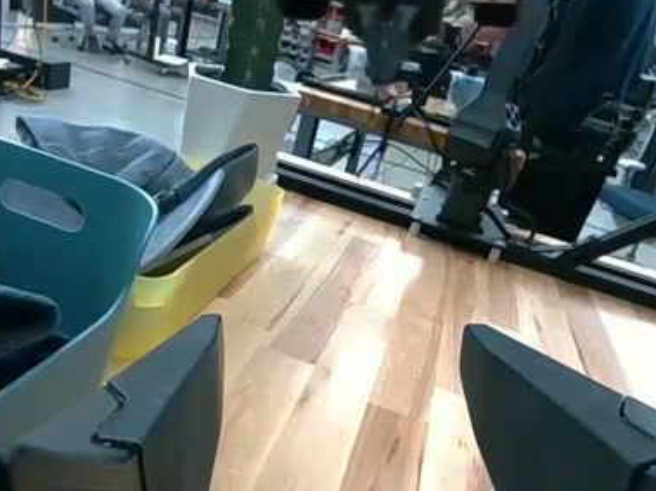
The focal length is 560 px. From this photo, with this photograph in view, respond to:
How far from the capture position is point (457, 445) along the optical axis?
1.239 ft

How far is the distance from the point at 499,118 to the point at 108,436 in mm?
692

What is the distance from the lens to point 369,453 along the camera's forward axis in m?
0.349

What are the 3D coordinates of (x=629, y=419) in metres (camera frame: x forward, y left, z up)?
(0.070, -0.038, -0.022)

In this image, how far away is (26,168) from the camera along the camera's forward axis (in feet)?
1.090

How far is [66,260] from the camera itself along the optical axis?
336mm

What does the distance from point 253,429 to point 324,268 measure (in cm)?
26.2

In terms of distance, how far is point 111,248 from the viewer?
326 mm

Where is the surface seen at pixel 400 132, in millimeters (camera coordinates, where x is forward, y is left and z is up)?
(1870, -239, 375)

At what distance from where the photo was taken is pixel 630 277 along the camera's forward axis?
0.760m

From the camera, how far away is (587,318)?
2.090 feet

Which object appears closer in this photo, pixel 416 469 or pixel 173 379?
pixel 173 379

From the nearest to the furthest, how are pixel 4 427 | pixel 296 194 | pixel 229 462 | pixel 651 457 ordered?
pixel 651 457 → pixel 4 427 → pixel 229 462 → pixel 296 194

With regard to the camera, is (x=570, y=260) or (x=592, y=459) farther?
(x=570, y=260)

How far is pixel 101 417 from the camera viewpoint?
0.214ft

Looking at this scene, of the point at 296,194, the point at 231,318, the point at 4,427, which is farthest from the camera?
the point at 296,194

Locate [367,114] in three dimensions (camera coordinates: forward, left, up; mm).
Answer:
(1876, -130, 434)

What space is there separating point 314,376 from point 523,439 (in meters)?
0.335

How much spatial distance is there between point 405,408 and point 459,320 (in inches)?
6.81

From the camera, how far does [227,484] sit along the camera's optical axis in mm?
299

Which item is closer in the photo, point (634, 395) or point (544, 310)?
point (634, 395)

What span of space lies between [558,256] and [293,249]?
358 millimetres

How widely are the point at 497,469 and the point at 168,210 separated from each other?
343 millimetres
